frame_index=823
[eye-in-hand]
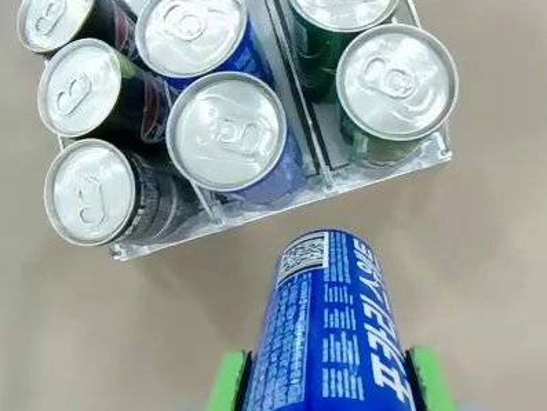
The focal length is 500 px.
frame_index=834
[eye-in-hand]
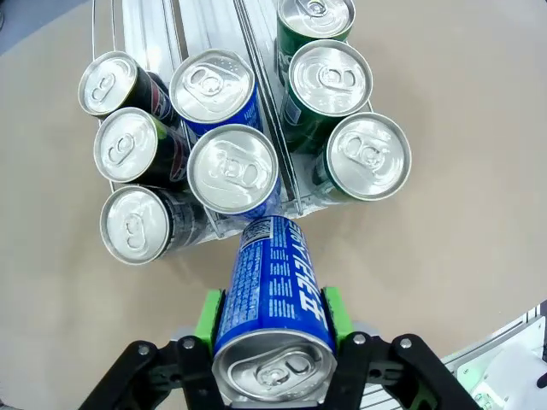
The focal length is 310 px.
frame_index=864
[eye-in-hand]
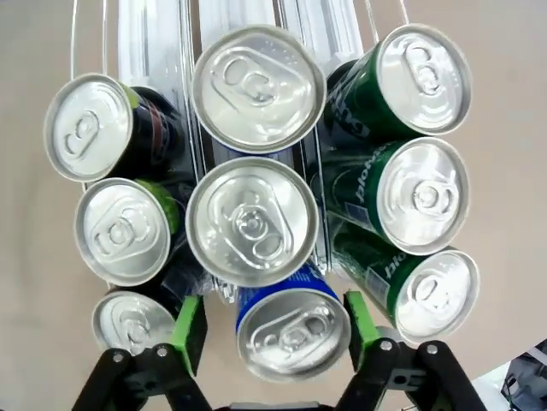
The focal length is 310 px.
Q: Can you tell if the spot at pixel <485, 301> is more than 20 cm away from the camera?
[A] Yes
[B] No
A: [A]
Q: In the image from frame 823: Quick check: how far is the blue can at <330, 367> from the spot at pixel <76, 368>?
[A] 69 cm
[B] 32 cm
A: [B]
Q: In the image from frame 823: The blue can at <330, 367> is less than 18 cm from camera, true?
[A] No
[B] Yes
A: [B]
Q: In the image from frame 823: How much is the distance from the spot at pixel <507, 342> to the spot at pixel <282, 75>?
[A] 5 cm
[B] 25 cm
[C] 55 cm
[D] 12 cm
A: [B]
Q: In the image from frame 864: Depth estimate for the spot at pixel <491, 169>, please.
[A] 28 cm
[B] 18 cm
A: [A]
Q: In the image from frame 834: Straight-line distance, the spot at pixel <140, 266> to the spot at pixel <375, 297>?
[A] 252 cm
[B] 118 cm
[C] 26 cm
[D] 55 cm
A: [C]
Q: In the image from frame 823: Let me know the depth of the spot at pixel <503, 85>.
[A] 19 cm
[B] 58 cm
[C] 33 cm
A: [C]
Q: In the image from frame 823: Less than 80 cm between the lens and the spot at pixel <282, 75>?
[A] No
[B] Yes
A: [B]
